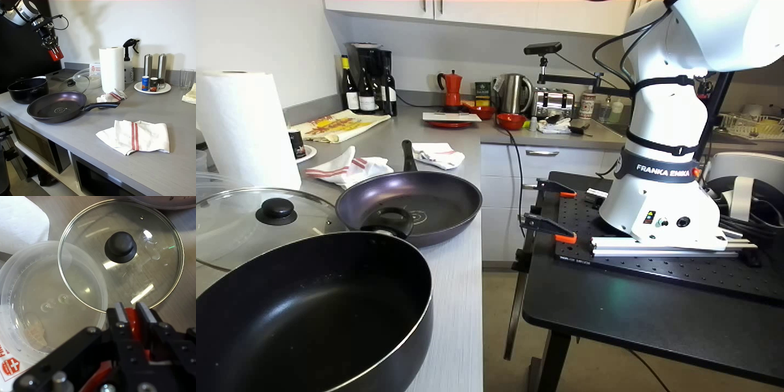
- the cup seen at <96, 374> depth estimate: 11 centimetres
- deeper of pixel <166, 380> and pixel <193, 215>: pixel <193, 215>
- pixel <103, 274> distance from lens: 46 centimetres
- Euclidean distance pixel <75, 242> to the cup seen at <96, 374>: 41 centimetres
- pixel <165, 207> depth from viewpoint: 37 centimetres
